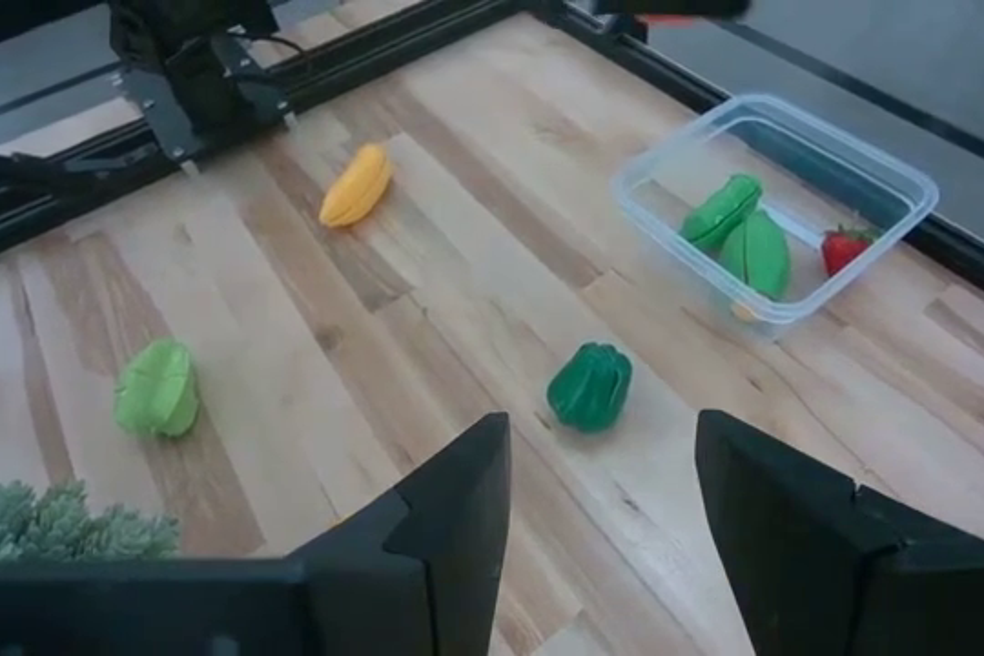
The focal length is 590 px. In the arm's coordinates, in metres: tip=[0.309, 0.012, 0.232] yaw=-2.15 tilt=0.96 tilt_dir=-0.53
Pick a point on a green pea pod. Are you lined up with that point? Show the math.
Green pea pod: at (755, 252)
Where the gripper would land if lowered straight down: (601, 631)
Gap right in the image ≈ 0.114 m
Gap up in the image ≈ 0.222 m
Image right, in the arm's axes = (cos(yaw), sin(yaw)) = (cos(-2.15), sin(-2.15)) = (-0.547, -0.837)
Image up, in the arm's axes = (-sin(yaw), cos(yaw)) = (0.837, -0.547)
Move = gap right × image right + gap up × image up = 0.114 × (-0.547, -0.837) + 0.222 × (0.837, -0.547) = (0.123, -0.217) m
Target = tip + move = (0.309, 0.012) + (0.123, -0.217) = (0.432, -0.205) m
Distance to move = √(0.123² + (-0.217)²) = 0.249 m
Lined up (within 0.02 m)? 0.249 ≥ 0.02, so no
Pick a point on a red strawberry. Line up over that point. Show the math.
Red strawberry: at (835, 243)
Where the gripper would land if lowered straight down: (601, 631)
Gap right in the image ≈ 0.179 m
Gap up in the image ≈ 0.245 m
Image right, in the arm's axes = (cos(yaw), sin(yaw)) = (cos(-2.15), sin(-2.15)) = (-0.547, -0.837)
Image up, in the arm's axes = (-sin(yaw), cos(yaw)) = (0.837, -0.547)
Move = gap right × image right + gap up × image up = 0.179 × (-0.547, -0.837) + 0.245 × (0.837, -0.547) = (0.107, -0.284) m
Target = tip + move = (0.309, 0.012) + (0.107, -0.284) = (0.416, -0.272) m
Distance to move = √(0.107² + (-0.284)²) = 0.303 m
Already lined up (within 0.02 m)? 0.303 ≥ 0.02, so no
